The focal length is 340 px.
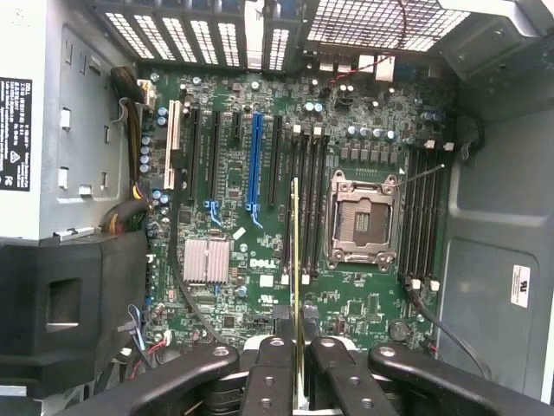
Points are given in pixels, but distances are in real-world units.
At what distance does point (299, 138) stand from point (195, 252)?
0.513ft

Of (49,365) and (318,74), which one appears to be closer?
(49,365)

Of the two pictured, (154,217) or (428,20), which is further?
(154,217)

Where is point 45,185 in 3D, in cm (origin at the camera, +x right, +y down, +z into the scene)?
(-14.0, -1.6, 20.5)

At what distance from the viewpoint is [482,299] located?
0.300 metres

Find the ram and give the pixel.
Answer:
[298, 260]

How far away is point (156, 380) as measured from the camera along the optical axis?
0.278 ft

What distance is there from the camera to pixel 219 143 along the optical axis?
0.343 metres

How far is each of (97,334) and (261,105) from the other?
249mm

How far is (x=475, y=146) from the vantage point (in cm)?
33.0

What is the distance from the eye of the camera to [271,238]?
0.354m

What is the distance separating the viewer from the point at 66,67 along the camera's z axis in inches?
8.59

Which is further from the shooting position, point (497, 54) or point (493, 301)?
point (493, 301)

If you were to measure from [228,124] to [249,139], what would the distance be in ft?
0.086

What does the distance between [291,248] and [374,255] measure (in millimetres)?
88

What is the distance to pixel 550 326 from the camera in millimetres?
231

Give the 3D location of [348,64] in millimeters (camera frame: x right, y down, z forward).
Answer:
(71, -145, 334)

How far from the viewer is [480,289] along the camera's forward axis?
304 mm
